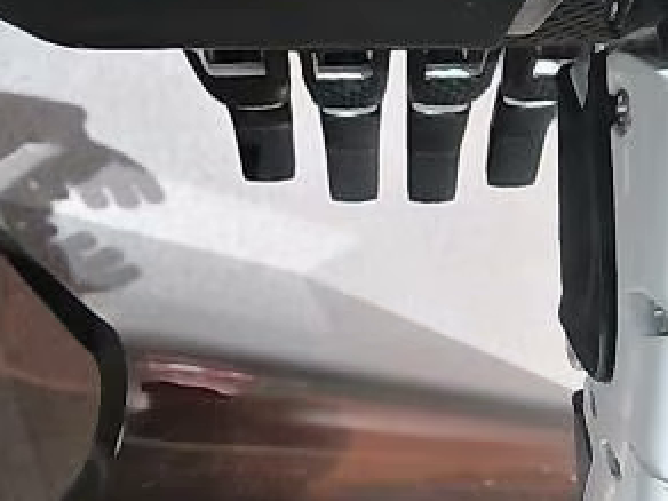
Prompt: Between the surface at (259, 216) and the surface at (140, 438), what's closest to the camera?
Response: the surface at (140, 438)

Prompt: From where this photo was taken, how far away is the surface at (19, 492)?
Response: 20.5 inches

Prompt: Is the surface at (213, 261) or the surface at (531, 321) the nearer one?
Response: the surface at (213, 261)

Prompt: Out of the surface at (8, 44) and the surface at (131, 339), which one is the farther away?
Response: the surface at (8, 44)

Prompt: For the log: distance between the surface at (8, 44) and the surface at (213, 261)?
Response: 8.3 inches

